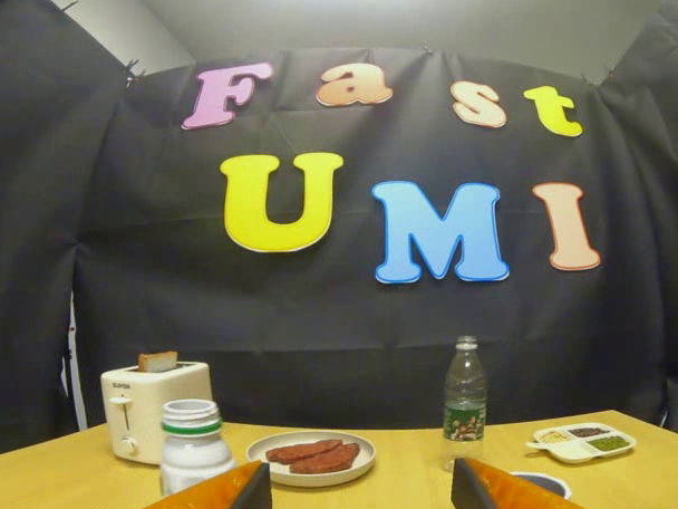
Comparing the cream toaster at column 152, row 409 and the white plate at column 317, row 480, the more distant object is the cream toaster.
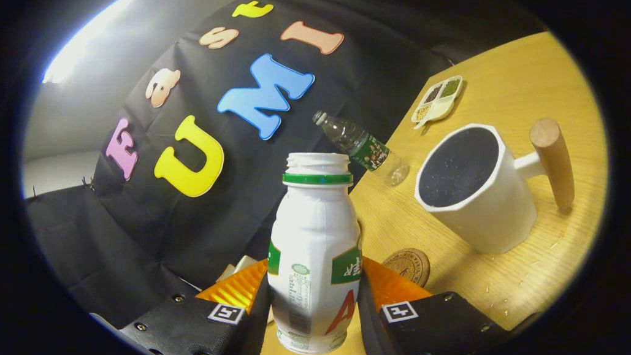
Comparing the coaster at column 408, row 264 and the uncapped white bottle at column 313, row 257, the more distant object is the coaster.
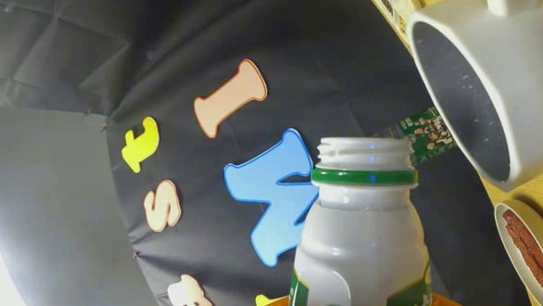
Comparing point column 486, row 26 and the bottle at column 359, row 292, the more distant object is the bottle at column 359, row 292.
